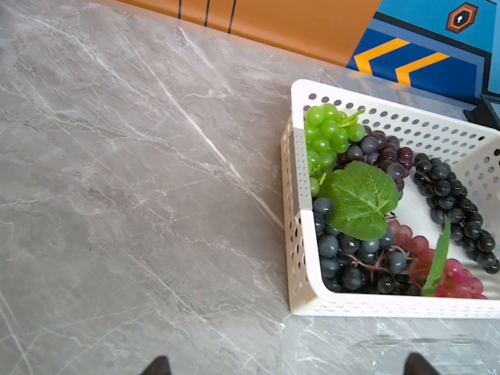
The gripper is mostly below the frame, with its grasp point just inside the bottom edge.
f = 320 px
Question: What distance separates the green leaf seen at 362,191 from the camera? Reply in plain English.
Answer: About 11.7 in.

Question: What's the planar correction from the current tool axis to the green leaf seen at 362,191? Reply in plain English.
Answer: The sideways and vertical offset from the gripper's axis to the green leaf seen at 362,191 is 2.6 in to the right and 1.8 in down.

